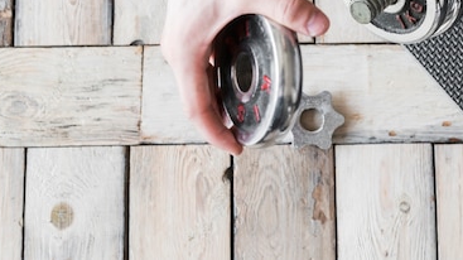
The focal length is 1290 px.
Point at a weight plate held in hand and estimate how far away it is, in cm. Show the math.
Location: (259, 78)
Opposite edges: (252, 15), (265, 144)
Size in the image = sqrt((265 - 252)^2 + (144 - 15)^2) = 130 px
Real size: about 10.7 cm
Distance from the camera = focal length * real size / size in the image = 1290 * 10.7 / 130 = 106.2 cm
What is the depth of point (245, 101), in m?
1.09
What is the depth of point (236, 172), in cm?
157.1
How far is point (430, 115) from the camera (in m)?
1.58
